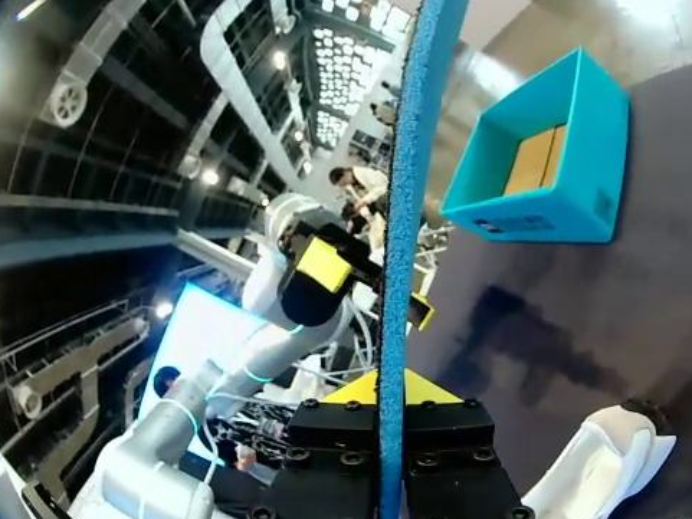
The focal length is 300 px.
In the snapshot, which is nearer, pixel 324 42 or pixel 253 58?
pixel 253 58

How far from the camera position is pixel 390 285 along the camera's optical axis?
65mm

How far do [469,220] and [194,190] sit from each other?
283.05 inches

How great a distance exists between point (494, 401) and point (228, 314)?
1.70 m

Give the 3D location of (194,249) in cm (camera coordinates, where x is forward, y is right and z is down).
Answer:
(636.3, -349.4, -22.7)

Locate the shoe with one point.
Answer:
(603, 475)

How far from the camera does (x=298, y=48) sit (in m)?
6.32

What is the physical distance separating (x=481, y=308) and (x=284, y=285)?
0.44 meters

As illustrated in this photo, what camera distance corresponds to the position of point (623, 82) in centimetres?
31.6

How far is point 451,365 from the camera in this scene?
0.59m

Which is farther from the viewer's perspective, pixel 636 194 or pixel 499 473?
pixel 636 194

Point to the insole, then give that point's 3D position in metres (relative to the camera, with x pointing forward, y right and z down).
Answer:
(423, 122), at (0.052, 0.014, -0.026)

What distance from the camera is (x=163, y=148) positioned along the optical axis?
4975 millimetres

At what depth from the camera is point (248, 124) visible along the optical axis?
645.8 cm

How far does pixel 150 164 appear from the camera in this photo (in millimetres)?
4874

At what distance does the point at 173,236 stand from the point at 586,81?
7.25 meters

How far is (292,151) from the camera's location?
773.5 cm

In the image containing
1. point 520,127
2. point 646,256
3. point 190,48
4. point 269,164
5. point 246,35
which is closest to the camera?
point 646,256

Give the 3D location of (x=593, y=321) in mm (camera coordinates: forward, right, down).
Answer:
(293, 319, 83)
